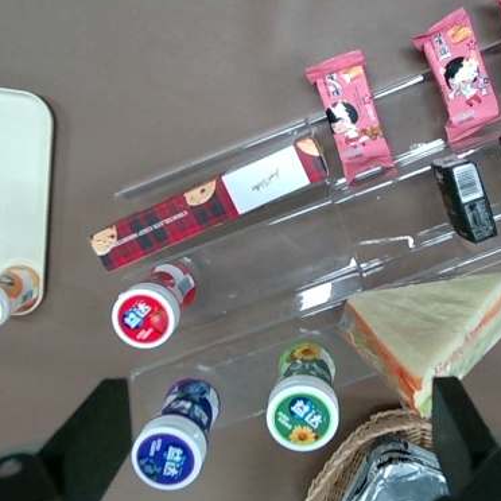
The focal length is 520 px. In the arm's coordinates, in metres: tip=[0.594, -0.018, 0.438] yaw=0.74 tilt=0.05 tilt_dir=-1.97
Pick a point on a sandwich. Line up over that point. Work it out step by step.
Sandwich: at (418, 331)
Where the gripper would land: (327, 202)
Error right in the picture: about 0.071 m
Error up in the picture: about -0.078 m
Picture right, in the arm's axes = (cos(yaw), sin(yaw)) = (cos(0.74), sin(0.74)) = (0.738, 0.674)
Picture up, in the arm's axes = (-sin(yaw), cos(yaw)) = (-0.674, 0.738)
Move = error right * picture right + error up * picture up = 0.071 * (0.738, 0.674) + (-0.078) * (-0.674, 0.738) = (0.105, -0.010) m
New position = tip + move = (0.594, -0.018) + (0.105, -0.010) = (0.699, -0.028) m
Distance to move = sqrt(0.105^2 + (-0.010)^2) = 0.105 m
Lined up to begin with (within 0.02 m)? 0.105 >= 0.02, so no
